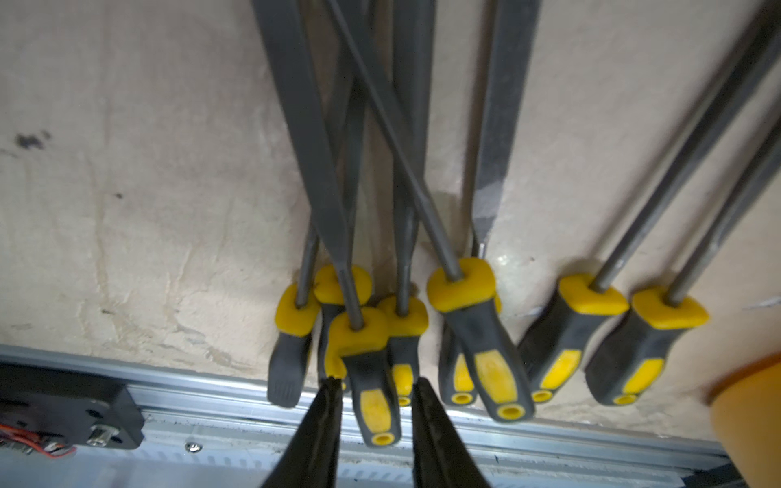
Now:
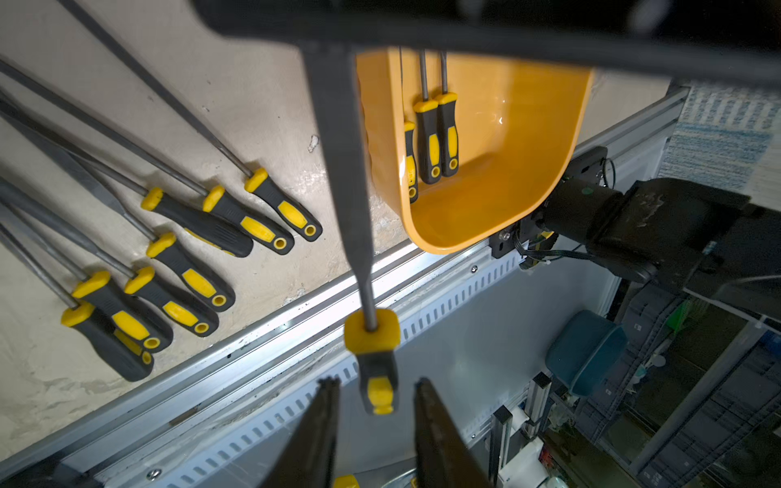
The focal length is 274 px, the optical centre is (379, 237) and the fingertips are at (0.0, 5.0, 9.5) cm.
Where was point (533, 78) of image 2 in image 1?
out of view
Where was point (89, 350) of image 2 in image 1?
[253, 328]
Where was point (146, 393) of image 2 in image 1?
[255, 388]
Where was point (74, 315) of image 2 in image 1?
[292, 317]
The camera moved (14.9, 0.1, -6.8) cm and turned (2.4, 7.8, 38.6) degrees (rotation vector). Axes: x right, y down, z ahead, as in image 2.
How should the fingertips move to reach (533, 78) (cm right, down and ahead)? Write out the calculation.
Match in image 1: out of view, so can't triangulate
Depth by eye ≈ 21.0 cm
Right of the camera ≈ 11.9 cm
Down from the camera ≈ -11.5 cm
From the fingertips = (right, down, depth) - fingertips = (11.9, -11.5, 21.0) - (0.0, 5.0, 9.5) = (11.9, -16.5, 11.5) cm
Is that point where the fingertips would close? no
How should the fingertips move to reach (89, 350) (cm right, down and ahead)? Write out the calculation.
Match in image 1: (253, 328)
Lens distortion: small
Without the rotation = (253, 328) rotated by (-2.4, -7.8, -38.6) degrees = (302, 422)
Parallax in x = 302 - 89 = 213 px
Pixels from centre = 302 - 379 = -77 px
Depth = (focal length * move right - pixels from centre * move ahead) / parallax = (274 * 14.9 - (-77) * (-6.8)) / 213 = (4082.6 - 523.6) / 213 = 3559 / 213 = 16.7 cm
Right of the camera ≈ -17.8 cm
Down from the camera ≈ 6.5 cm
From the fingertips = (right, down, depth) - fingertips = (-17.8, 6.5, 16.7) - (0.0, 5.0, 9.5) = (-17.8, 1.5, 7.2) cm
Is that point where the fingertips would close? no
